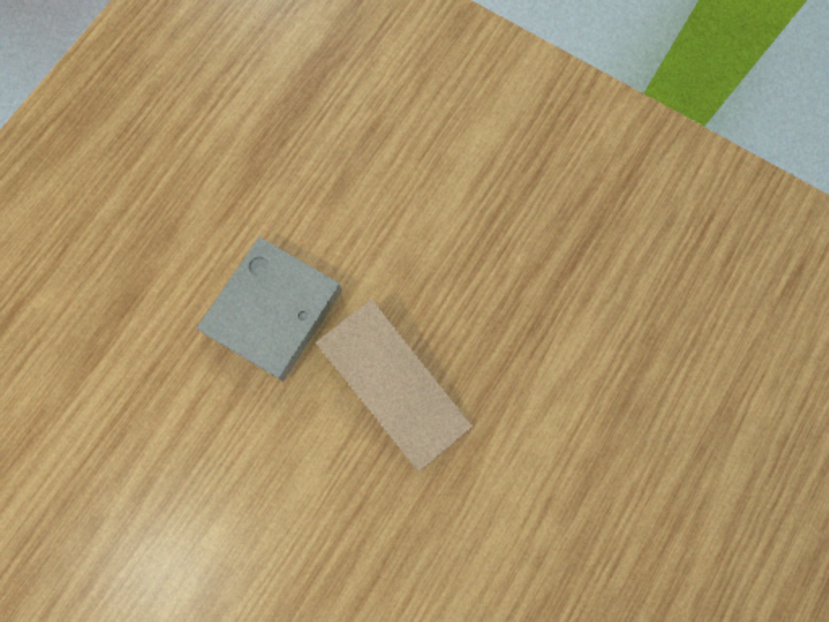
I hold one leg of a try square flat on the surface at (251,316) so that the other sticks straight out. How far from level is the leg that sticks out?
About 90 deg.
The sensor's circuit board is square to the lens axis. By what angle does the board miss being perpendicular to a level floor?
About 76 deg.
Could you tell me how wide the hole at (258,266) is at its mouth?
About 17 millimetres.
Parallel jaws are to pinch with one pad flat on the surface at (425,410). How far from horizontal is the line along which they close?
About 78 deg.
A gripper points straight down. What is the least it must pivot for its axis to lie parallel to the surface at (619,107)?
About 90 deg.
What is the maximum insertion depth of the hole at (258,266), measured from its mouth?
About 4 millimetres.
